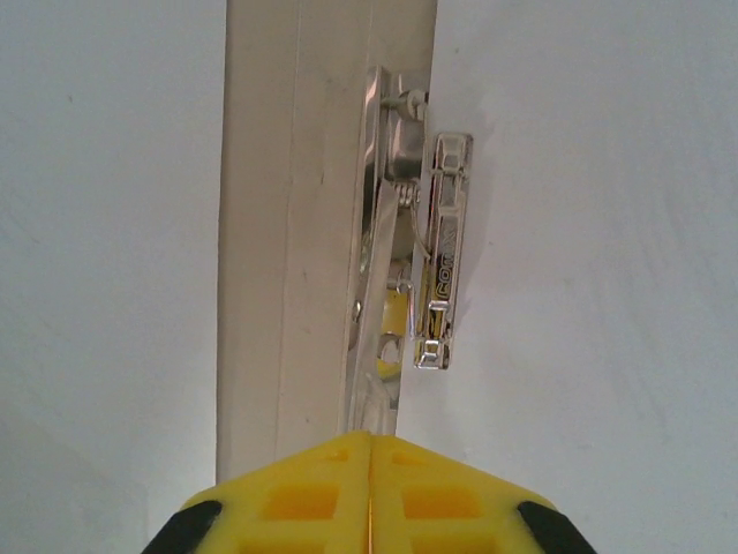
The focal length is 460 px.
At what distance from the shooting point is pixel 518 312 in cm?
13.8

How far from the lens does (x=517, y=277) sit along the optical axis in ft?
0.45

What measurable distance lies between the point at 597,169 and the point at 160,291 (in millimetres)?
135

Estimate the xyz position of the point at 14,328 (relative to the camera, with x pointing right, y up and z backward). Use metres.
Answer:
(-0.113, -0.015, -0.143)

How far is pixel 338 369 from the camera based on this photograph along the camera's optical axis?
0.465ft

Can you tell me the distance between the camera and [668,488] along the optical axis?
0.482ft

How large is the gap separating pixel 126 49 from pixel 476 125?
10.1 cm

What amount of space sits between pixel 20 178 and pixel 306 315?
0.10 meters

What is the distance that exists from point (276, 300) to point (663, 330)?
0.390 ft

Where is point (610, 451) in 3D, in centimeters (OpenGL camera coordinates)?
(7.8, -5.5, -14.5)

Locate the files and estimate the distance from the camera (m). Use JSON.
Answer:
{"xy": [288, 254], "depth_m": 0.136}

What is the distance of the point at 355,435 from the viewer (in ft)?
0.29

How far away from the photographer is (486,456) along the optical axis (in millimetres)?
146

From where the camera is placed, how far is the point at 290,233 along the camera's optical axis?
0.14m

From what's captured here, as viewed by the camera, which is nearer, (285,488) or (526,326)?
(285,488)

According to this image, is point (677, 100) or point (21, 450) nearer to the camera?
point (677, 100)

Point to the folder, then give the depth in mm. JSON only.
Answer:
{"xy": [288, 208], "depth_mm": 133}

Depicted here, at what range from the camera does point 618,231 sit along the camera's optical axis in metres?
0.13
